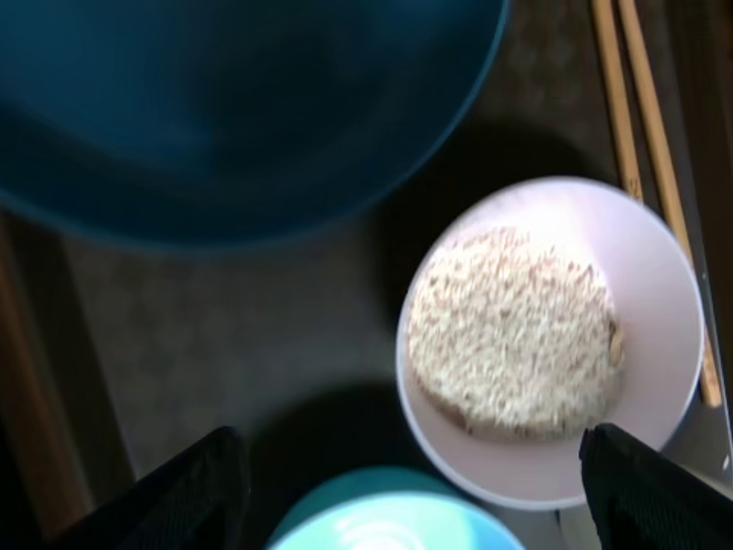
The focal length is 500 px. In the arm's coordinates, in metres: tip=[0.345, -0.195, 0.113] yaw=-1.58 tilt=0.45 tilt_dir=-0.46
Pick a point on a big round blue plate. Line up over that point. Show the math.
Big round blue plate: pixel (168, 122)
Spot straight below the gripper: (350, 340)
Error right in the picture ≈ -0.071 m
Error up in the picture ≈ 0.087 m
Picture right, in the arm's axes = (cos(yaw), sin(yaw)) = (cos(-1.58), sin(-1.58)) = (-0.009, -1.000)
Picture up, in the arm's axes = (-sin(yaw), cos(yaw)) = (1.000, -0.009)
Move = error right × picture right + error up × picture up = -0.071 × (-0.009, -1.000) + 0.087 × (1.000, -0.009) = (0.088, 0.070) m
Target = tip + move = (0.345, -0.195) + (0.088, 0.070) = (0.433, -0.125) m
Length of the move = √(0.088² + 0.070²) = 0.112 m
Lined up already (within 0.02 m)? 0.112 ≥ 0.02, so no
